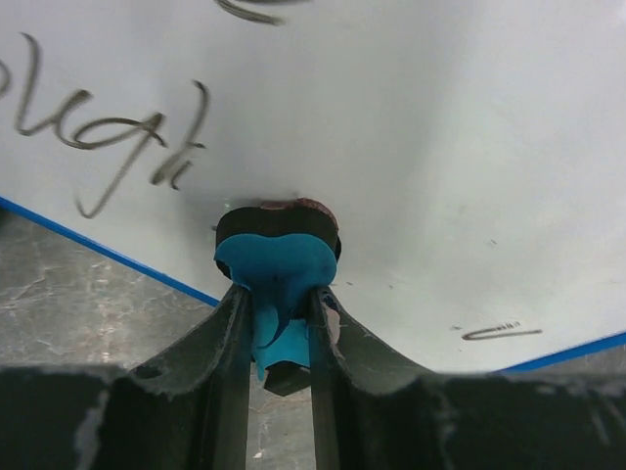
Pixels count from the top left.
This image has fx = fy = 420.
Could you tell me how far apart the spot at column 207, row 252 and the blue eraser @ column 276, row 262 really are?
around 45mm

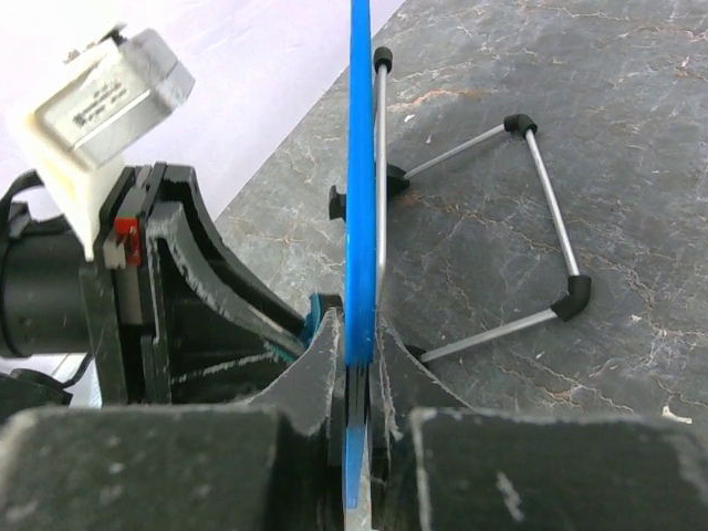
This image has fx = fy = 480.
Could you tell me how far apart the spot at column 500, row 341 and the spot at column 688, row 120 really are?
around 152mm

